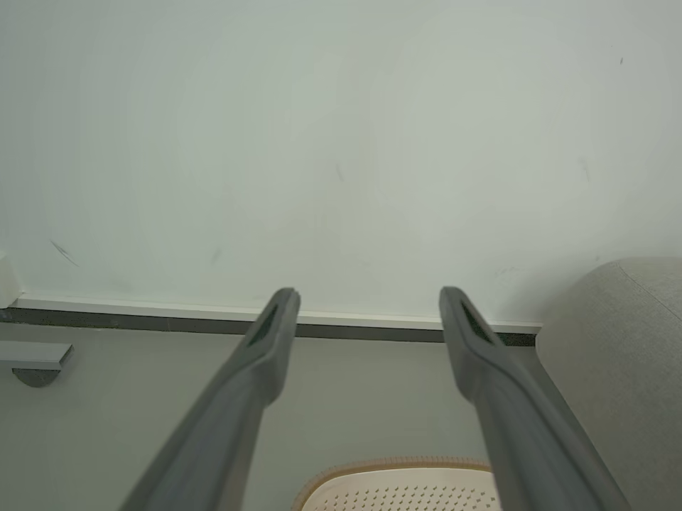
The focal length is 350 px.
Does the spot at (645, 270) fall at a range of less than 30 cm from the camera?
no

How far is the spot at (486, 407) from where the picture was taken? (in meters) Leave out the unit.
0.068

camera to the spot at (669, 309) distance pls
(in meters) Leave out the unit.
0.433

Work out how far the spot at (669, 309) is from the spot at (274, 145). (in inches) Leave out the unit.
24.2

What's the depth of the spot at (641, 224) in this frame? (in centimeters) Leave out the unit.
65.3

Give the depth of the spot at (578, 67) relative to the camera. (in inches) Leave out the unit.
19.9

